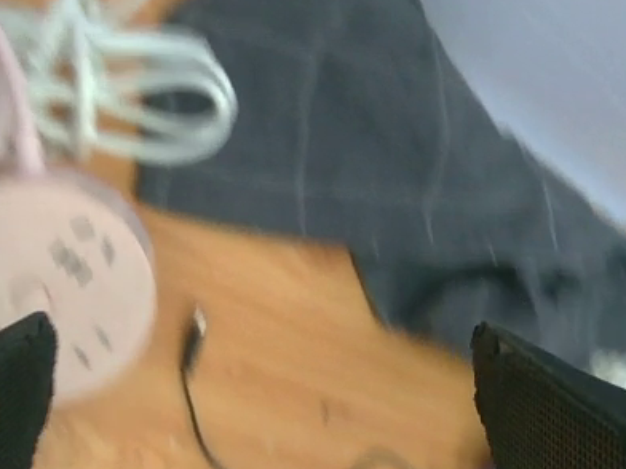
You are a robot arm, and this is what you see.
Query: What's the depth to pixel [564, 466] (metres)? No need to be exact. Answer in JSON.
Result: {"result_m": 0.10}
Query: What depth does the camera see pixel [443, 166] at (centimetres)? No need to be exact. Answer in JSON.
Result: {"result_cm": 47}
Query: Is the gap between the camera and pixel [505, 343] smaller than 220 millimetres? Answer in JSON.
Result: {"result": true}
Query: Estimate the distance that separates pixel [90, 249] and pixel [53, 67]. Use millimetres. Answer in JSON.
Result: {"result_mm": 85}
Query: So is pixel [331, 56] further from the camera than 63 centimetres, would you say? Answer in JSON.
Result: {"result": false}
